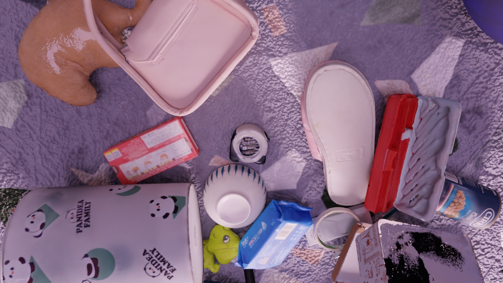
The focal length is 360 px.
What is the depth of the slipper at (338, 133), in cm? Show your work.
Edges: (337, 60), (337, 204)
Physical size across the line of sight: about 24.0 cm
Apparent size = 204 - 60 = 144 px
Distance = focal length * physical size / apparent size = 360 * 24.0 / 144 = 60.0 cm
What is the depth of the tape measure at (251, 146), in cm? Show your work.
Edges: (249, 123), (249, 163)
Physical size across the line of sight: about 6.8 cm
Apparent size = 163 - 123 = 40 px
Distance = focal length * physical size / apparent size = 360 * 6.8 / 40 = 61.2 cm
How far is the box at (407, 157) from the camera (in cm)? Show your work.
Edges: (431, 96), (403, 212)
Physical size across the line of sight: about 19.1 cm
Apparent size = sqrt((431 - 403)^2 + (212 - 96)^2) = 119 px
Distance = focal length * physical size / apparent size = 360 * 19.1 / 119 = 57.8 cm
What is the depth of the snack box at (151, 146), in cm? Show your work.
Edges: (113, 171), (192, 135)
Physical size across the line of sight: about 15.2 cm
Apparent size = sqrt((192 - 113)^2 + (171 - 135)^2) = 87 px
Distance = focal length * physical size / apparent size = 360 * 15.2 / 87 = 62.9 cm
